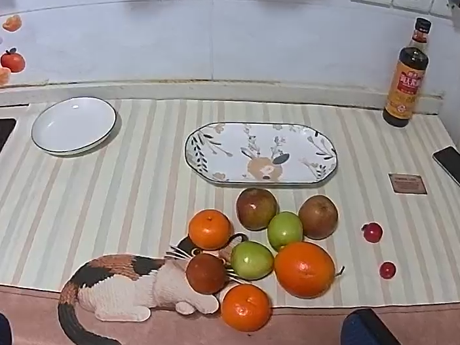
Q: Which one, the green apple or the printed cat, is not the rightmost of the two?
A: the printed cat
Q: Measuring horizontal pixel position from the image's left edge, is the dark brown fruit at (206, 273) farther from that edge than the printed cat?
A: yes
Q: Putting the sauce bottle at (406, 80) into the spot the large orange at (305, 270) currently occupies means moving it which way in the image, right or left?
A: left
